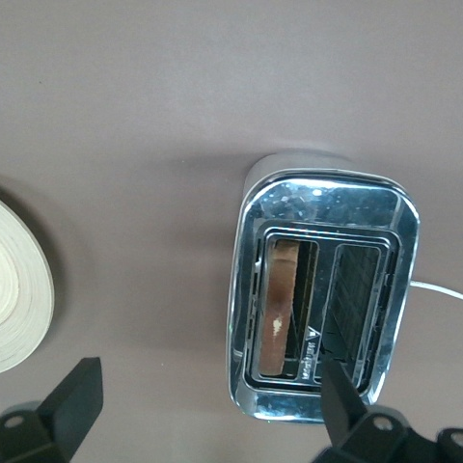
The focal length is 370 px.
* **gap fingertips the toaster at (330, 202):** 180 millimeters
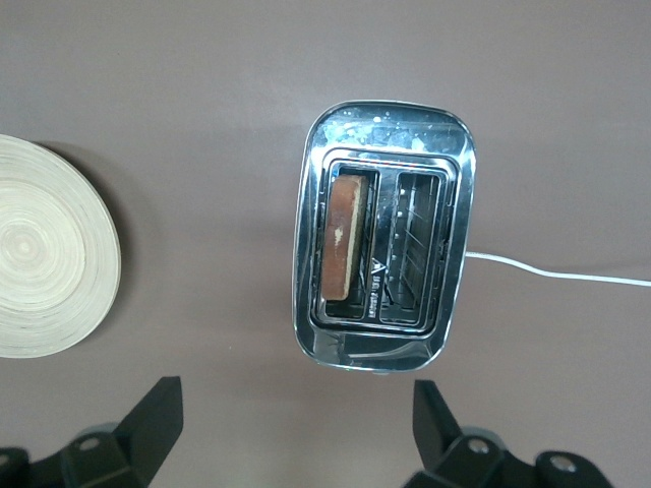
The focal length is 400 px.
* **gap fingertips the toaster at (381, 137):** 235 millimeters
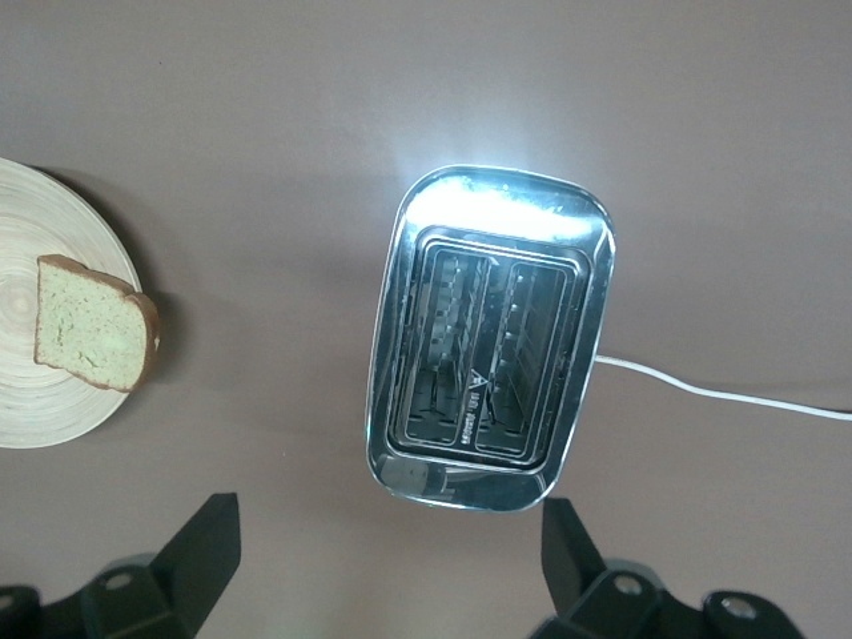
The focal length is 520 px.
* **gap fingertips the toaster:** 208 millimeters
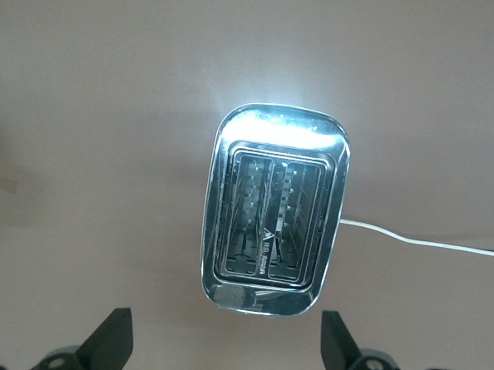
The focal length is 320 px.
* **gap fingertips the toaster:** 213 millimeters
